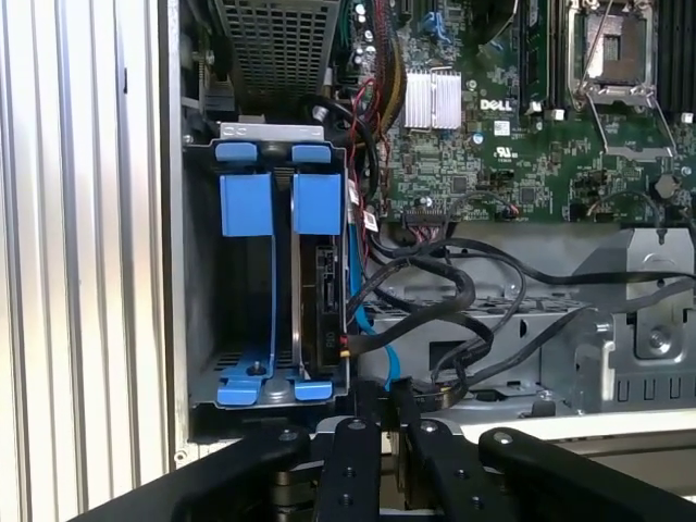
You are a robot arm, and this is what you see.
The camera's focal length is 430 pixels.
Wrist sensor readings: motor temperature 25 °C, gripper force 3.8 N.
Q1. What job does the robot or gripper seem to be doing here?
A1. It seems to be working on the inside of an opened computer, perhaps to take it apart or handle its cables.

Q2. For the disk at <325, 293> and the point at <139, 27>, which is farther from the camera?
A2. the point at <139, 27>

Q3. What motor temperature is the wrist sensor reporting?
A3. The motor temperature is 25 °C.

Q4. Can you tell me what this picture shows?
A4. It shows the inside of an open Dell computer, with a green circuit board, loose cables and a drive bay with blue plastic parts, and a black gripper at the bottom edge.

